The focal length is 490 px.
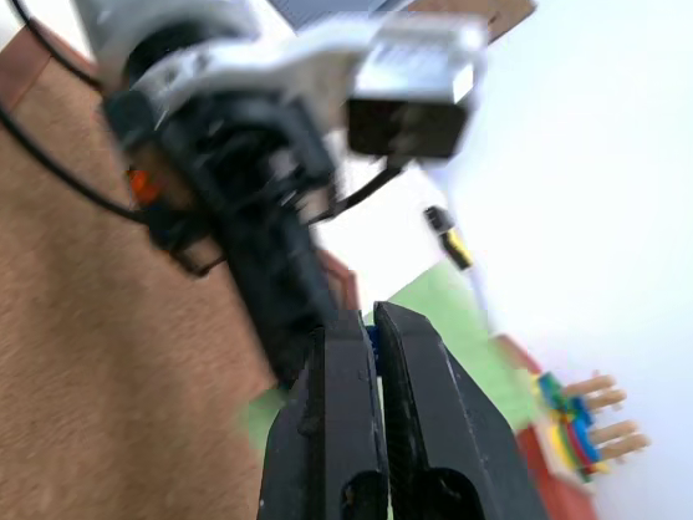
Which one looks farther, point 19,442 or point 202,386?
point 202,386

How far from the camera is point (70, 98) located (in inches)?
10.10

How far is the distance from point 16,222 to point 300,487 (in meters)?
0.192

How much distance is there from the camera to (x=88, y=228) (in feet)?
0.734

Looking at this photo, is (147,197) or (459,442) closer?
(459,442)

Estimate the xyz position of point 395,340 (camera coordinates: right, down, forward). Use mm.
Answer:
(8, 13, 81)

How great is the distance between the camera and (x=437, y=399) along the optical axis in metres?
0.068

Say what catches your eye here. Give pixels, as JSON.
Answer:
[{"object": "tiny blue pushpin", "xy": [370, 332]}]

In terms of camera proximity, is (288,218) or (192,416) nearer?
(288,218)

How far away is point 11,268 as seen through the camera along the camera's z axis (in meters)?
0.182

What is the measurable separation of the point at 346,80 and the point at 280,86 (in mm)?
19

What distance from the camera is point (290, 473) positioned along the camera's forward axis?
0.061 meters

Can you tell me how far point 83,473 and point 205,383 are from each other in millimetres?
75

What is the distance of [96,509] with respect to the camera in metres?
0.166

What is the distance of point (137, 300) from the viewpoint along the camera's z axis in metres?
0.227

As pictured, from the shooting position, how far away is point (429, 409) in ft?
0.219

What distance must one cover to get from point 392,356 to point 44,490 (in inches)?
5.67

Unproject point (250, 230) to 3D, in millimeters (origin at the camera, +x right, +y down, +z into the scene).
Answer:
(-26, -8, 131)
